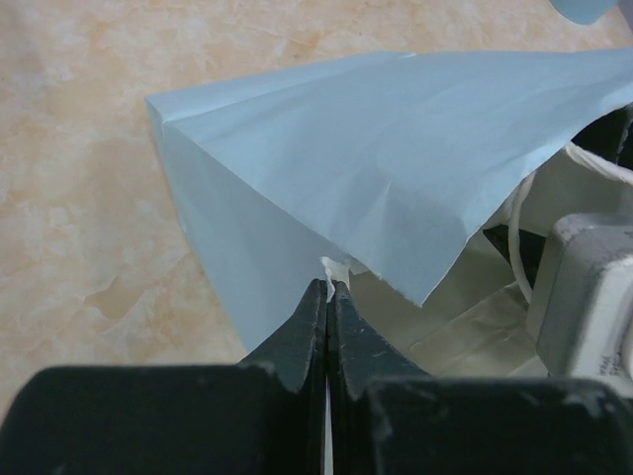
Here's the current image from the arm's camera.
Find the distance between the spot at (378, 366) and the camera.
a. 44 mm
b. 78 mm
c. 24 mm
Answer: b.
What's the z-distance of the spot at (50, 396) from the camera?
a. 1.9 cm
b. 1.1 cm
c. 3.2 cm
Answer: c.
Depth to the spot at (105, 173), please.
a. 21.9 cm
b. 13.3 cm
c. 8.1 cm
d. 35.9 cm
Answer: d.
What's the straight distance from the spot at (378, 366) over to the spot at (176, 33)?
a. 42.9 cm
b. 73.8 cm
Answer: a.
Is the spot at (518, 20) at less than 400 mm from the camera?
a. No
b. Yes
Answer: a.
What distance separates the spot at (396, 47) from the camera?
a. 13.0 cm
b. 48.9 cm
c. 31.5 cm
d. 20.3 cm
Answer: b.
